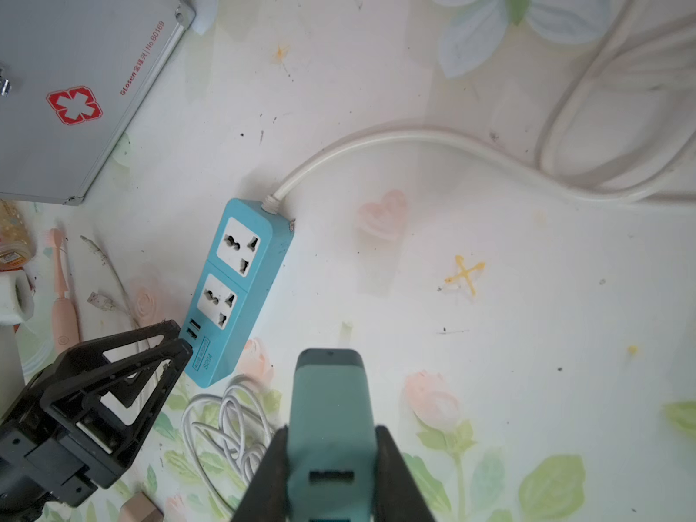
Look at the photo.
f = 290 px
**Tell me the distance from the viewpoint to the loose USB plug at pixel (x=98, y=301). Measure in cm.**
34.6 cm

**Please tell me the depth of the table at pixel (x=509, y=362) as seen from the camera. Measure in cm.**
20.0 cm

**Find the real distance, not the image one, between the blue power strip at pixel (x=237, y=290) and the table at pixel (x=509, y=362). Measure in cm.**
20.5 cm

